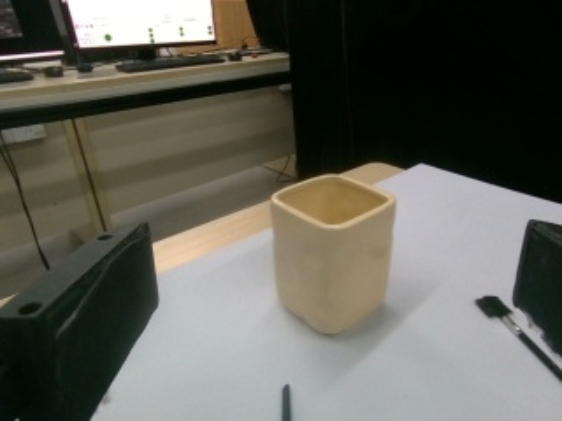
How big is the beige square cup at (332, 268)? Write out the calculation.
True size ≈ 13.9 cm
Edges: (332, 174), (332, 332)
Size in the image = 332 − 174 = 158 px
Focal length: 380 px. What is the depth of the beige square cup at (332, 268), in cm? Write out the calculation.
Distance from the camera = focal length × true size / size in the image = 380 × 13.9 / 158 = 33.4 cm
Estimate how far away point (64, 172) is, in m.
1.290
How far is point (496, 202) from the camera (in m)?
0.541
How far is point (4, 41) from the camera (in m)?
1.316
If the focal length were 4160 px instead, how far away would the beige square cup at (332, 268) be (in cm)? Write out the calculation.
Distance from the camera = focal length × true size / size in the image = 4160 × 13.9 / 158 = 366.0 cm
